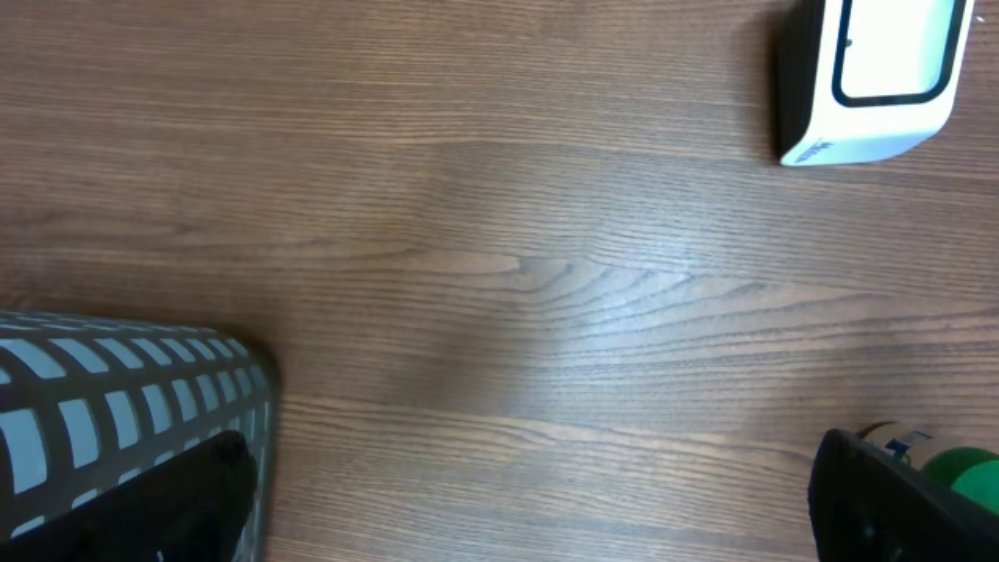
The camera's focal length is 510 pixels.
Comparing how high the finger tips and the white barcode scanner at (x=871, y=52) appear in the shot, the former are lower.
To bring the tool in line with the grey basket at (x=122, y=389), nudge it left.
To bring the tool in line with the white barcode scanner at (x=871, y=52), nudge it right.
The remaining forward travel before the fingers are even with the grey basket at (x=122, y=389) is 3.7in.
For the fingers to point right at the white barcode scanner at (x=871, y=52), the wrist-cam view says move up.
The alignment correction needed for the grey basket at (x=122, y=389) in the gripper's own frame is 6.1in to the left and 2.3in down.
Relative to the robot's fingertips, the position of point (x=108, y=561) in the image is lower.
